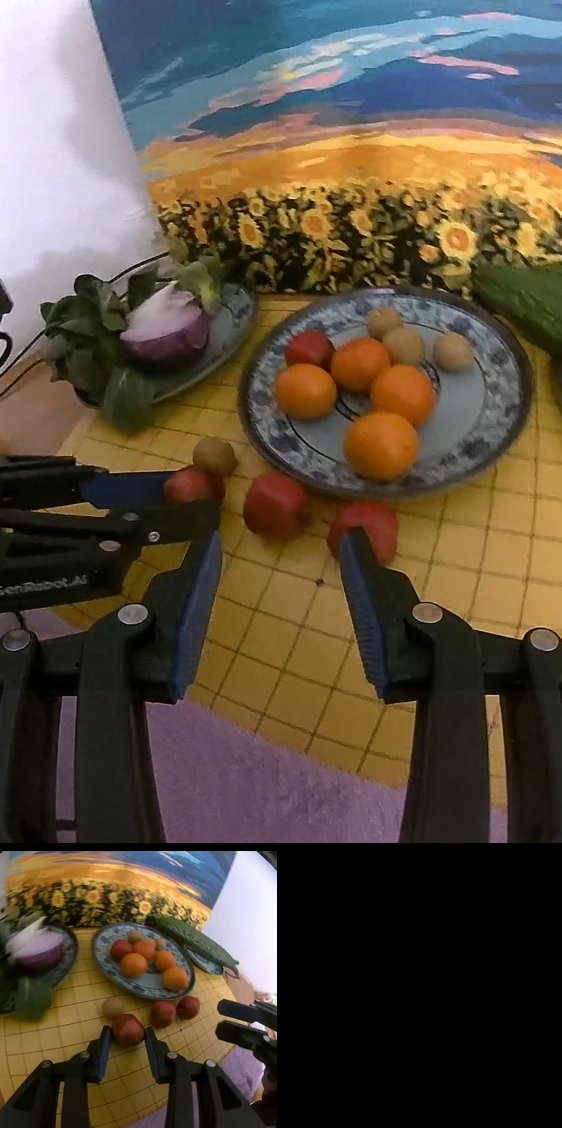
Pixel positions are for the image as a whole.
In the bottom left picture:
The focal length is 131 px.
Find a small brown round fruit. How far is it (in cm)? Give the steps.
Pixel: (113, 1007)
Endpoints: (101, 1012), (122, 1002)
Size in pixels = √((122 - 101)² + (1012 - 1002)²) = 23 px
Real size ≈ 2.3 cm
Depth = focal length · real size / size in pixels = 131 · 2.3 / 23 = 13.1 cm
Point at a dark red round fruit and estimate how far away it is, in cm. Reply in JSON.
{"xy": [128, 1029], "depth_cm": 10.8}
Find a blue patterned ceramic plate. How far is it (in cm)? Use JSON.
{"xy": [142, 987], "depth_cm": 16.6}
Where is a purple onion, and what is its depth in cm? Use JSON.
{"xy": [38, 951], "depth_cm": 9.6}
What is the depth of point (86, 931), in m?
0.211
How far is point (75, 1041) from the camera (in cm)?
11.8
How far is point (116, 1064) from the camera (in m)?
0.118
